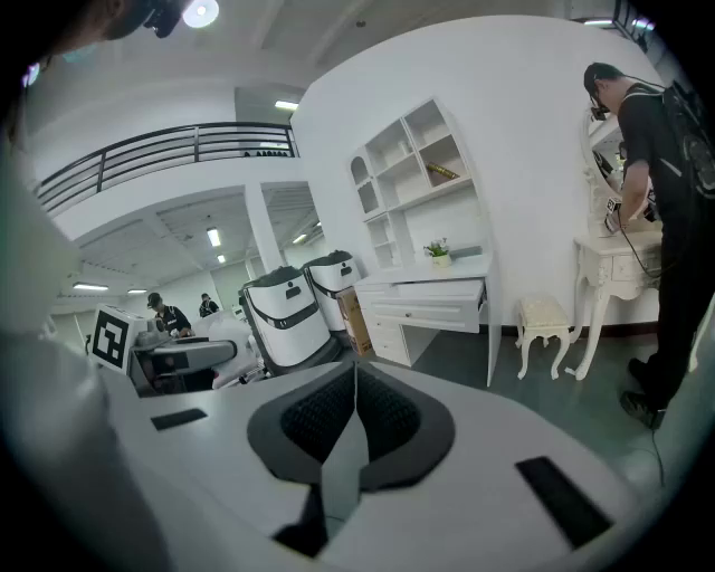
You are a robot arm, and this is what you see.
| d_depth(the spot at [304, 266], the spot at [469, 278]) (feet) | 3.8 |
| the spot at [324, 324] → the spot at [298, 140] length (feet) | 9.6 |
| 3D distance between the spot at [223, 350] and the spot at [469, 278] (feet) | 3.1 |
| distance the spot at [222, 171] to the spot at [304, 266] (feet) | 5.8 |
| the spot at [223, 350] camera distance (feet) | 0.5 |
